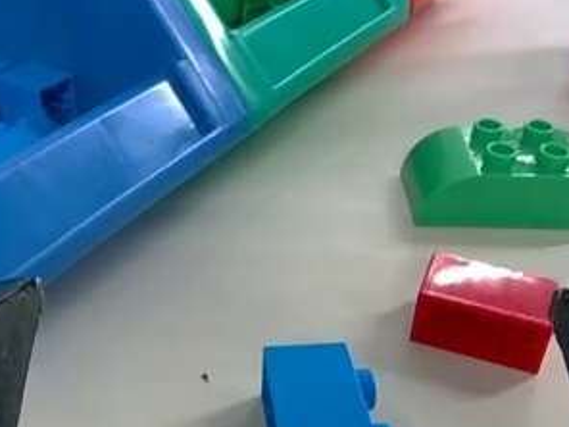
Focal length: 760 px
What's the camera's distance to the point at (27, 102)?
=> 0.237 meters
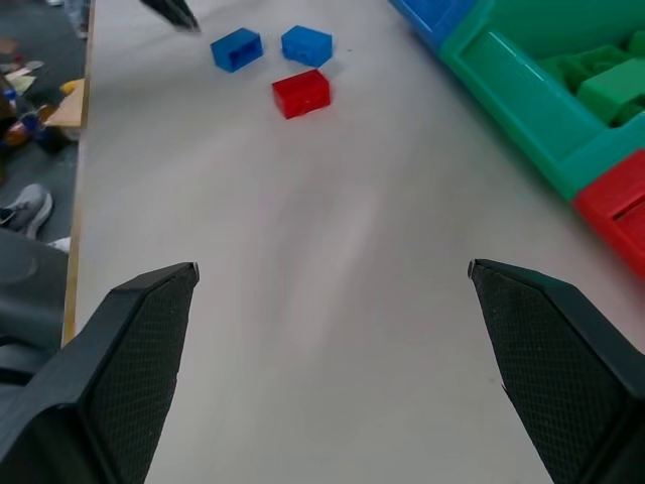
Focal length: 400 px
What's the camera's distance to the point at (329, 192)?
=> 0.210 meters
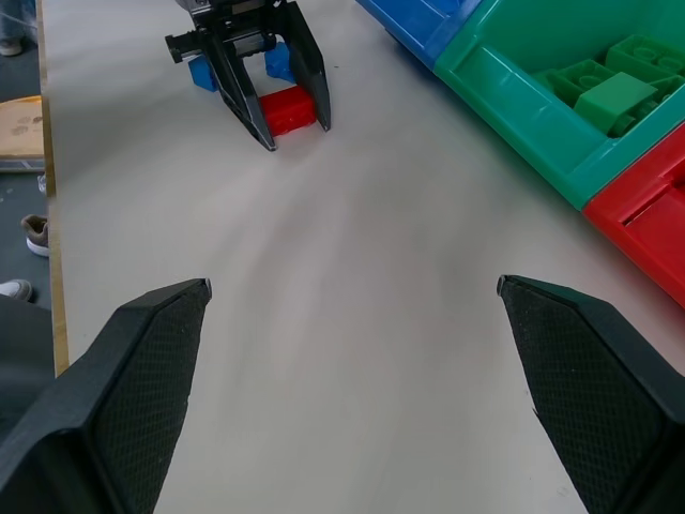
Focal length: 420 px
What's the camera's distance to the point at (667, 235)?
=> 0.159 meters
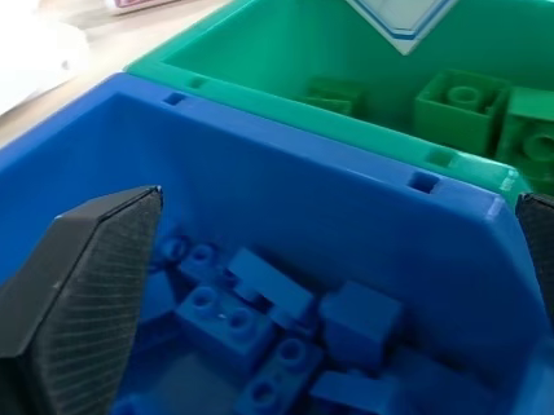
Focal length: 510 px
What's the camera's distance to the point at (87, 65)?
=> 0.344 meters
